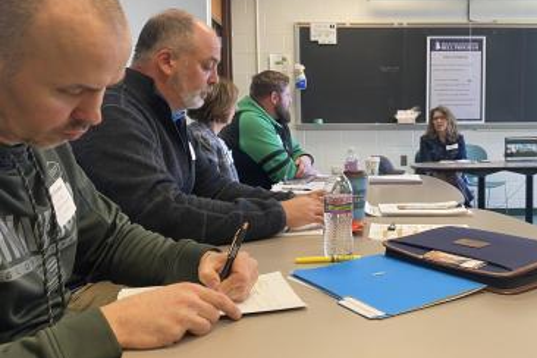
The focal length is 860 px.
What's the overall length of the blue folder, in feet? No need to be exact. 1 ft.
